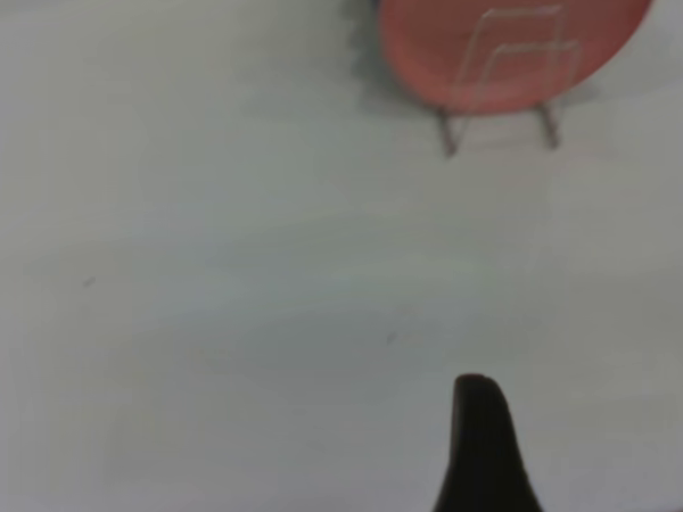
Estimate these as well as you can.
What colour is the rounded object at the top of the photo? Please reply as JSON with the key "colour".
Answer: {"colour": "red"}
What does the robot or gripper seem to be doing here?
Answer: It seems to be moving over a pale surface near a dish and a wire stand, perhaps to handle one of them.
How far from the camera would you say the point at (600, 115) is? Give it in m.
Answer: About 0.603 m.
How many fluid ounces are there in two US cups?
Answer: Two US cups hold 16 US fluid ounces.
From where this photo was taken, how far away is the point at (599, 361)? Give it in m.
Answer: About 0.473 m.
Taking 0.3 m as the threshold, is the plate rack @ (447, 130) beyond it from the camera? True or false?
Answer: True.
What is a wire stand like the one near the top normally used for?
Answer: Holding plates or dishes upright
